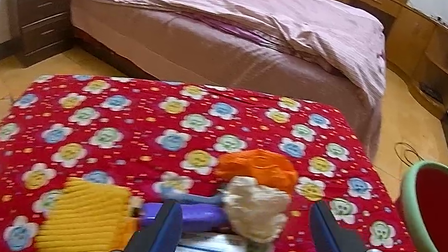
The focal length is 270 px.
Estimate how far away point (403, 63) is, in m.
2.634
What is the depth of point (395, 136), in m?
1.639
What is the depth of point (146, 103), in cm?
37.1
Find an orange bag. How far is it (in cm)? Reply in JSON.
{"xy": [268, 167], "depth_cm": 24.8}
